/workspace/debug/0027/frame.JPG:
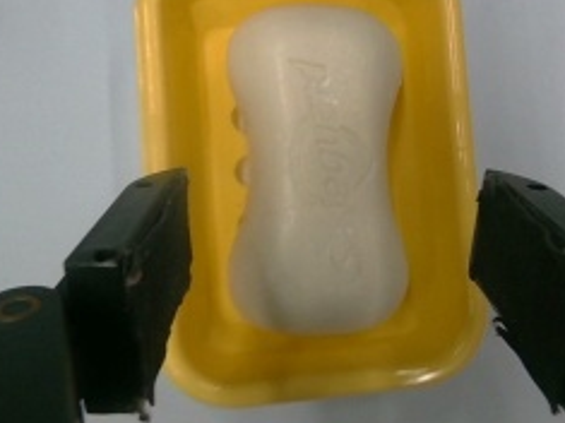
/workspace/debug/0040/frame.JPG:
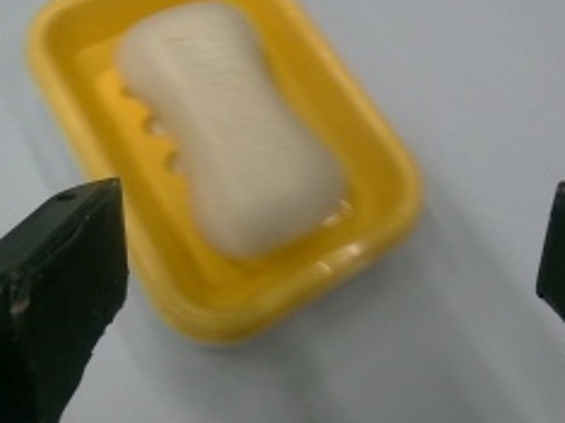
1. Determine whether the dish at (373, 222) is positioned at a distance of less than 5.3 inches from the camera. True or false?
false
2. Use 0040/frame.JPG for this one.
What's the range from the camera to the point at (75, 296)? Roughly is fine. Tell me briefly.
3 inches from the camera.
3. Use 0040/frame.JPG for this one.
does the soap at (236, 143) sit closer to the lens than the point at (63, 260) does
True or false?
false
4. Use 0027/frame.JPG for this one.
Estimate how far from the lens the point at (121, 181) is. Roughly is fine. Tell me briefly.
About 7 inches from the camera.
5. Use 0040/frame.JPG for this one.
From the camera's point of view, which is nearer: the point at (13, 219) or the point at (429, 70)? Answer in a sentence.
The closer one is the point at (13, 219).
